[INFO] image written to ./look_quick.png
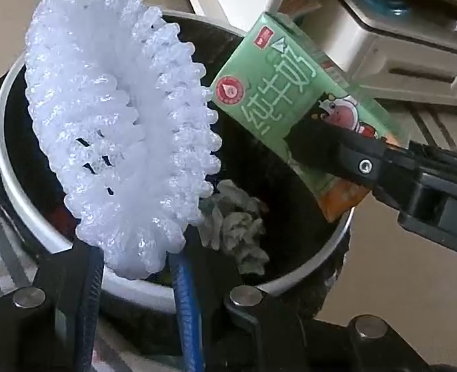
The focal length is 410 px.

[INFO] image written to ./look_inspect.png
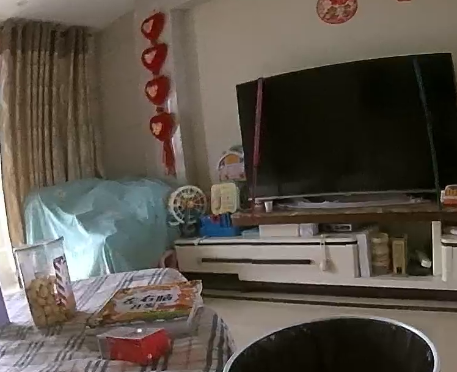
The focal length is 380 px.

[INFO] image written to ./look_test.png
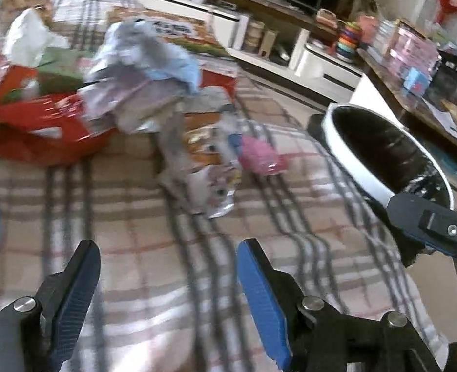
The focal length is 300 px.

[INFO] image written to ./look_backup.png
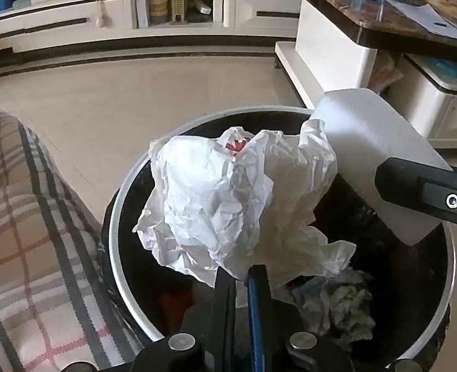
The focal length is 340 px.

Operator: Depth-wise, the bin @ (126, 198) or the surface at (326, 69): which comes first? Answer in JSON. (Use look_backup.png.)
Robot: {"value": "bin @ (126, 198)"}
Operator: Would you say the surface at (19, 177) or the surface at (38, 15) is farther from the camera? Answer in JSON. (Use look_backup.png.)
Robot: {"value": "surface at (38, 15)"}
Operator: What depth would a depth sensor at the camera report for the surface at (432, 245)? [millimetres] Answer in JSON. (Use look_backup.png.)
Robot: {"value_mm": 179}
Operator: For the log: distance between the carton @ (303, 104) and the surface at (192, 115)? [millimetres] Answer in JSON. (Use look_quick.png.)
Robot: {"value_mm": 74}
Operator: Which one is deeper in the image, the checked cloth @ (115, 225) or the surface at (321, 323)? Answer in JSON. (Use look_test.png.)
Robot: {"value": "checked cloth @ (115, 225)"}
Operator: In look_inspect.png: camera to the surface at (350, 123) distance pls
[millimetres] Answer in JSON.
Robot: {"value_mm": 1832}
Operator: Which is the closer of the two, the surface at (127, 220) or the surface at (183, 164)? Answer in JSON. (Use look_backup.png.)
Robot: {"value": "surface at (183, 164)"}
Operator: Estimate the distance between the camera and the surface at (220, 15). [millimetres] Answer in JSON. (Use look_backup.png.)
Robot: {"value_mm": 1443}
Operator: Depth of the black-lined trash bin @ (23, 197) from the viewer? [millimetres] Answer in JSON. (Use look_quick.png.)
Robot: {"value_mm": 154}
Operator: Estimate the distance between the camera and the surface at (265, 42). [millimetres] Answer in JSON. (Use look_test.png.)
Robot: {"value_mm": 1634}
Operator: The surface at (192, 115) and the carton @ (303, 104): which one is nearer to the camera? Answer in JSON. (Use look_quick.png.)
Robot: {"value": "surface at (192, 115)"}
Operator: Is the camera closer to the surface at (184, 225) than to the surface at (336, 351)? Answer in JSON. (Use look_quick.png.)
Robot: {"value": false}
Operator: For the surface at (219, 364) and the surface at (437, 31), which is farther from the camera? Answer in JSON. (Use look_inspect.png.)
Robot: {"value": "surface at (437, 31)"}
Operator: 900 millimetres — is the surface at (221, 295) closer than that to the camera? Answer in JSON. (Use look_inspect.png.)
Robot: {"value": false}
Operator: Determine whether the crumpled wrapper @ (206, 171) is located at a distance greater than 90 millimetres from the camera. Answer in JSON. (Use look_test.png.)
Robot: {"value": true}
